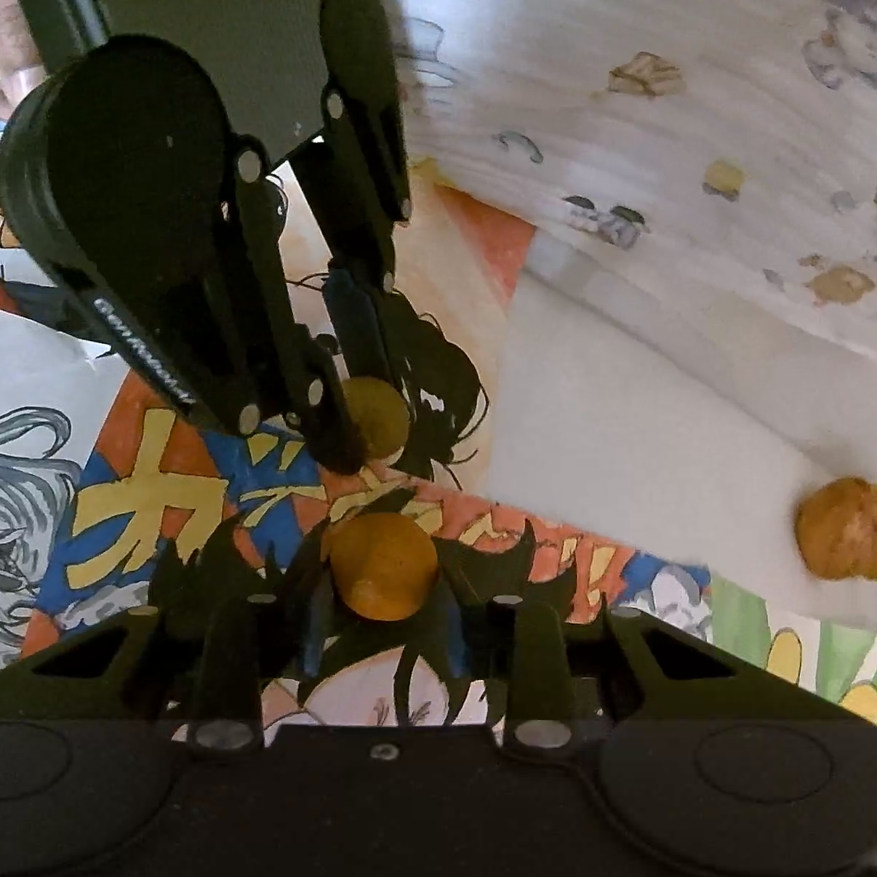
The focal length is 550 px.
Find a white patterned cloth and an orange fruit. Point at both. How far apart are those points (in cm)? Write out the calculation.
White patterned cloth: at (706, 129), depth ≈ 14.6 cm
Orange fruit: at (382, 565), depth ≈ 14.7 cm
Offset in the image plane ≈ 18.9 cm
Depth offset = 14.7 - 14.6 = 0.1 cm
Total distance = √(offset in the image plane² + depth offset²) = √(18.9² + 0.1²) = 18.9 cm
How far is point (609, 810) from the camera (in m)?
0.041
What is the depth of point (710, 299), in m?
0.227
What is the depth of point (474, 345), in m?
0.230
